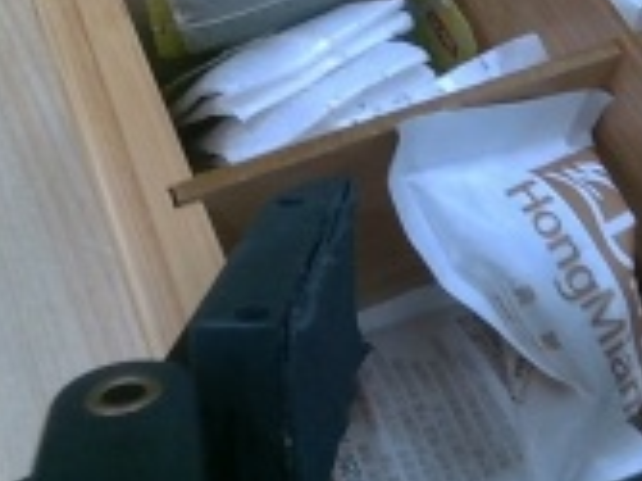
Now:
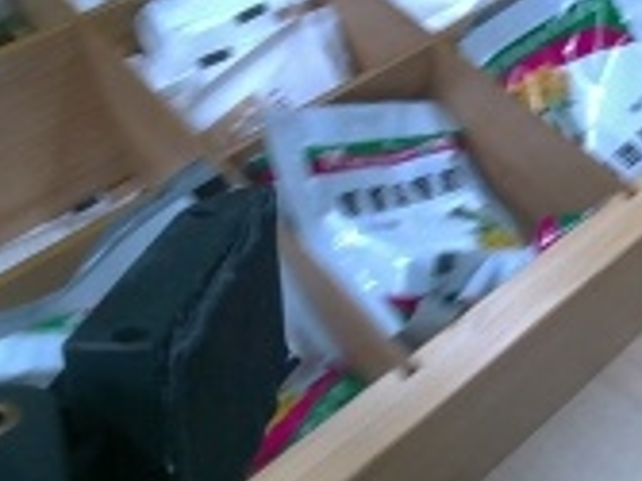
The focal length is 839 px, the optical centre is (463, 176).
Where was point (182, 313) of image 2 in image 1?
on the gripper
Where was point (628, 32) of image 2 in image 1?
out of view
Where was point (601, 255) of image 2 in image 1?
out of view
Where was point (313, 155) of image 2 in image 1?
out of view
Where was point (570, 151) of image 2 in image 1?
out of view
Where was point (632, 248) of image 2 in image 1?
out of view
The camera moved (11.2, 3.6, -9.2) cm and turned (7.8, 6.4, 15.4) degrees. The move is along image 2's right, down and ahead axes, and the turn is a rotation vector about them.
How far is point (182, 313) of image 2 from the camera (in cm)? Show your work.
Match in image 1: it moves with the camera, so can't triangulate
Depth ≈ 7.0 cm
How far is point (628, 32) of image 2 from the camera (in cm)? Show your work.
Match in image 1: out of view, so can't triangulate
Depth ≈ 25.4 cm
